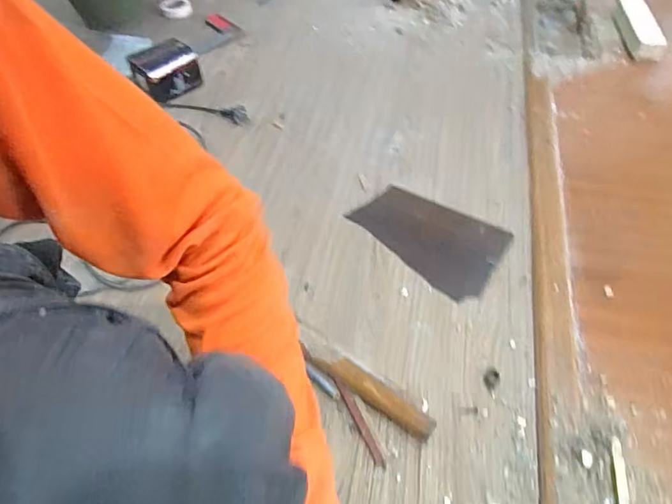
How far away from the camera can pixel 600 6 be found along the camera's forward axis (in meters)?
1.269

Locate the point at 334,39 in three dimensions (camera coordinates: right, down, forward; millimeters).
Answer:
(-3, -524, 1250)

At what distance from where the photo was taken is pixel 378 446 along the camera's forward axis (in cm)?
60.0

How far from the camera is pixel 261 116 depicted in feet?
3.367

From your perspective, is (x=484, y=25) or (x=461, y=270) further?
(x=484, y=25)

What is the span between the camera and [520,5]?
127.9 centimetres

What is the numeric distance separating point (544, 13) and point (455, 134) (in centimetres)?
62.9

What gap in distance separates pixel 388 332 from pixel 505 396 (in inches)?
6.67

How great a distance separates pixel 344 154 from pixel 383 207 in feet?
0.516

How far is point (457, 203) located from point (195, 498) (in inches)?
29.88

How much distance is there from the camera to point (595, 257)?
77.5 centimetres

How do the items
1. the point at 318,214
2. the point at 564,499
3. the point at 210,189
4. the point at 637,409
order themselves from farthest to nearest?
the point at 318,214
the point at 637,409
the point at 564,499
the point at 210,189

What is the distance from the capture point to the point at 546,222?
2.657ft

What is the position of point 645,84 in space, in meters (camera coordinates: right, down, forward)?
(0.637, -0.345, 1.045)

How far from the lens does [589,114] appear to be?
100.1 cm

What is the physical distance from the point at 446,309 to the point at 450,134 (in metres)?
0.393

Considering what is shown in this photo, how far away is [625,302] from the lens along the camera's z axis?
28.40 inches

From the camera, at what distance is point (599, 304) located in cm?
71.7

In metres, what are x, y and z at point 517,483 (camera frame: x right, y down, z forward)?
(0.204, 0.260, 0.570)

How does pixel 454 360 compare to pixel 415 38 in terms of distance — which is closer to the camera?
pixel 454 360

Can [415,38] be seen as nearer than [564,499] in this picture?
No

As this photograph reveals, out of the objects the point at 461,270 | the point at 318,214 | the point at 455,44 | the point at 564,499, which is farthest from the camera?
the point at 455,44

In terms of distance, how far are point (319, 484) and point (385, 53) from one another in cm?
108.4
